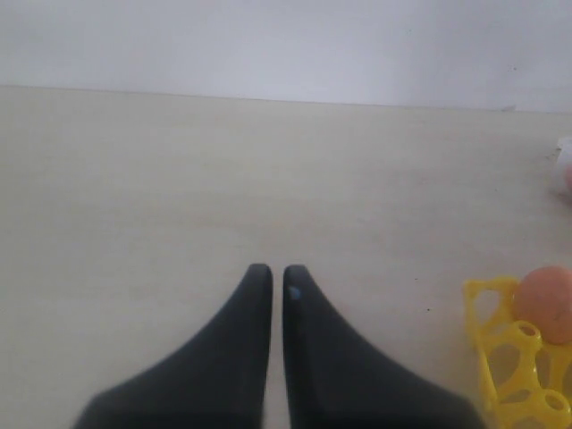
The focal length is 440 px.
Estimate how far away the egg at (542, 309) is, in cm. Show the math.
Actual span ≈ 4.4 cm
Edges: (542, 267), (542, 335)
Apparent span = 335 − 267 = 68 px
Distance = focal length × actual span ÷ apparent span = 440 × 4.4 ÷ 68 = 28.5 cm
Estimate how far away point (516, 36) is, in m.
0.611
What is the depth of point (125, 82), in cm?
66.7
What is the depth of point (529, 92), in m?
0.661
